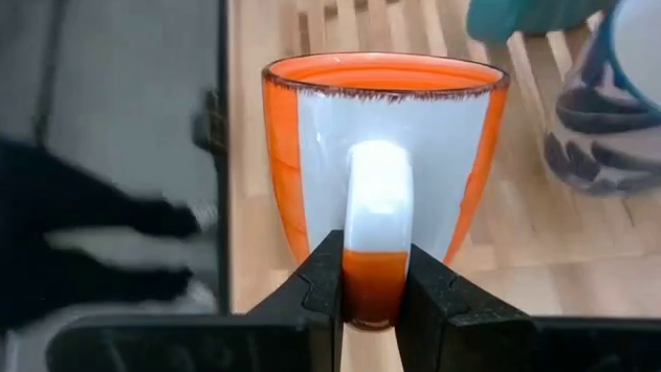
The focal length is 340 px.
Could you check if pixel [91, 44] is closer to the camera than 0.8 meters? no
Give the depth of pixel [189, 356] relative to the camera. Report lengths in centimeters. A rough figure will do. roughly 3 centimeters
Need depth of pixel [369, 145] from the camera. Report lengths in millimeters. roughly 90 millimeters
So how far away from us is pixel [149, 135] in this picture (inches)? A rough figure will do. roughly 57 inches
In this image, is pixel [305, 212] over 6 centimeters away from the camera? yes
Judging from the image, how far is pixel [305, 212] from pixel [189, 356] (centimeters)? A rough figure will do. roughly 8 centimeters
